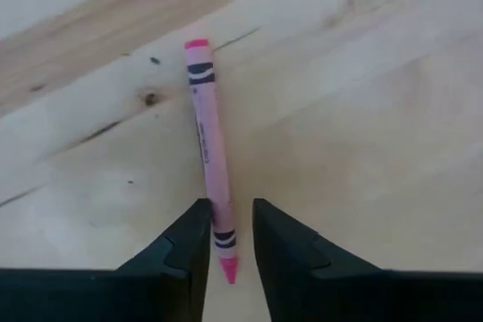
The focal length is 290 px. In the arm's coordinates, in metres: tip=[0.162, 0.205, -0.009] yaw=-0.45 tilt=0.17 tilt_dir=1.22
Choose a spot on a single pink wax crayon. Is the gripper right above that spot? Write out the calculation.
Single pink wax crayon: pixel (212, 153)
Spot straight below the gripper: (234, 213)
Offset right in the picture ≈ -0.008 m
Offset up in the picture ≈ 0.024 m
Picture right, in the arm's axes = (cos(yaw), sin(yaw)) = (cos(-0.45), sin(-0.45)) = (0.900, -0.435)
Picture up, in the arm's axes = (-sin(yaw), cos(yaw)) = (0.435, 0.900)
Move = offset right × picture right + offset up × picture up = -0.008 × (0.900, -0.435) + 0.024 × (0.435, 0.900) = (0.003, 0.025) m
New position = tip + move = (0.162, 0.205) + (0.003, 0.025) = (0.165, 0.230) m
Length of the move = √(0.003² + 0.025²) = 0.025 m
Lined up (within 0.02 m)? 0.025 ≥ 0.02, so no
